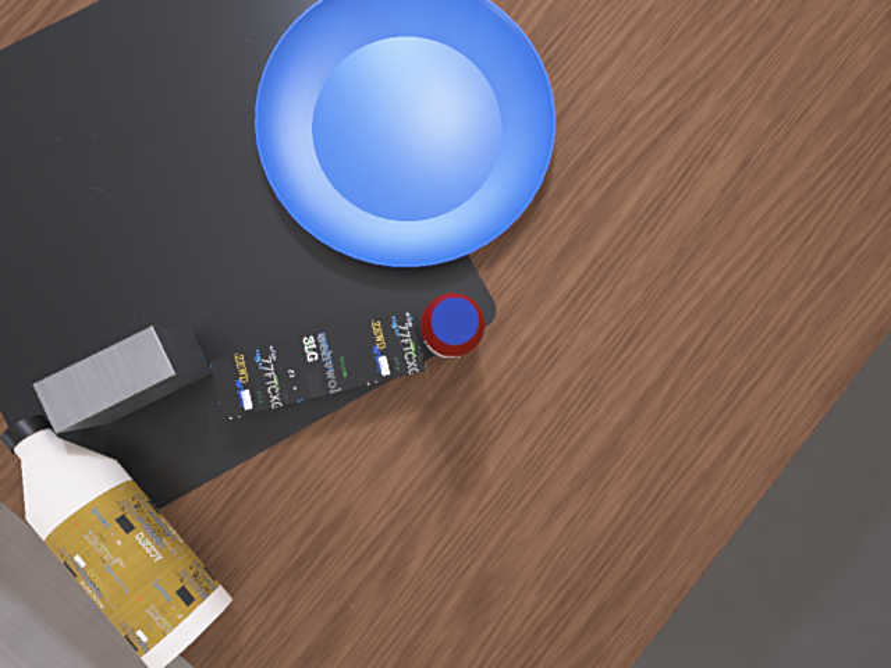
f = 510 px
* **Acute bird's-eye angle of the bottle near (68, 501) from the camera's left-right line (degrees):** 49°
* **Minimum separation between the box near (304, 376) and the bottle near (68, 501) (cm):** 9 centimetres
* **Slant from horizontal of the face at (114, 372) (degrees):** 0°
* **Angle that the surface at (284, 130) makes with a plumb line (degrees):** 71°
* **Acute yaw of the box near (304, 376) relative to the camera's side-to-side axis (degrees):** 14°
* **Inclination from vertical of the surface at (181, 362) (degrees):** 0°
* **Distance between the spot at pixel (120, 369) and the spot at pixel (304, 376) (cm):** 13 centimetres
